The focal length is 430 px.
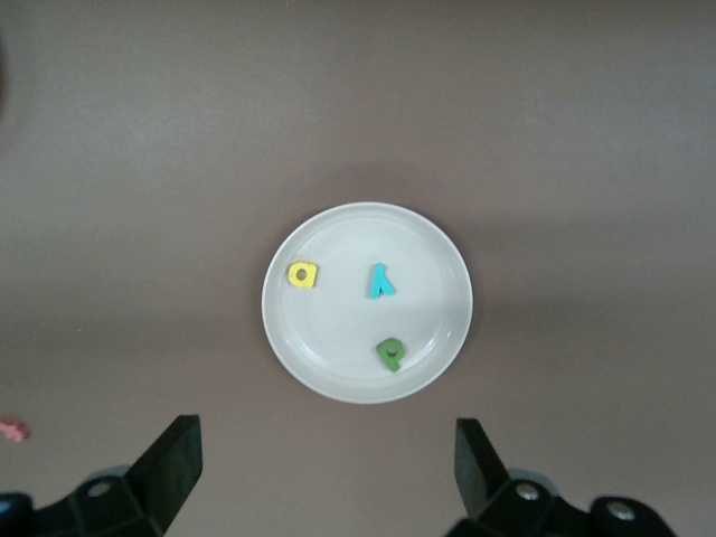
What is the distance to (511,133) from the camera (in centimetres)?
39.8

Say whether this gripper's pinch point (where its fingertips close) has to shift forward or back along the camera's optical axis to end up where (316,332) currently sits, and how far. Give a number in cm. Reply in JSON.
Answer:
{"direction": "forward", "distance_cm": 27.3}

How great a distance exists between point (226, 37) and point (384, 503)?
0.506 m

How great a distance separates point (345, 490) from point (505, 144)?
404 mm

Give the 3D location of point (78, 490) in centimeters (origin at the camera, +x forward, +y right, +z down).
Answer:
(10.4, -6.9, 5.4)

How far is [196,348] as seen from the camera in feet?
1.467

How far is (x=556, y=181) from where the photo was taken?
0.408 metres

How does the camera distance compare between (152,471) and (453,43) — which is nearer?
(152,471)

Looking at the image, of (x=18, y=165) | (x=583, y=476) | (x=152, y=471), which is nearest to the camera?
(x=152, y=471)

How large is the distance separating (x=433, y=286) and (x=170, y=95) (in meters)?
0.303

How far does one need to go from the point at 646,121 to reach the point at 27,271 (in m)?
0.613

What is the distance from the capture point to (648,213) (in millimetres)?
414

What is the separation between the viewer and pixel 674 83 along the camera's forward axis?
388 mm

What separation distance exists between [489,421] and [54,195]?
1.624 ft

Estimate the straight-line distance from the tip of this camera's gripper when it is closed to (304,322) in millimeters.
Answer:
273

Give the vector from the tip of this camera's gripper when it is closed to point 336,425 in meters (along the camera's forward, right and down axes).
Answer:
(0.303, -0.016, 0.108)

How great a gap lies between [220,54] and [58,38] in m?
0.144

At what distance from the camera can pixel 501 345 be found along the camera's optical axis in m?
0.444

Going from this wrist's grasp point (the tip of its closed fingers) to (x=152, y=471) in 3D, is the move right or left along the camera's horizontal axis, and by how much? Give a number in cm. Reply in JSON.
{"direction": "left", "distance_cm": 4.5}

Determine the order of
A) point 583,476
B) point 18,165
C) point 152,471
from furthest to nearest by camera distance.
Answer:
point 583,476
point 18,165
point 152,471

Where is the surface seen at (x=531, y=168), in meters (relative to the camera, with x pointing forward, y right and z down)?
(0.405, 0.161, -0.096)

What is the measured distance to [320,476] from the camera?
0.481 m

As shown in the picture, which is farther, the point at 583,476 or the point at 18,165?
the point at 583,476

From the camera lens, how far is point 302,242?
0.407 m

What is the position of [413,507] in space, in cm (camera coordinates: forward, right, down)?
(48.9, 6.0, 26.9)

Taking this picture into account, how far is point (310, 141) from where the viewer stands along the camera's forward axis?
0.400m
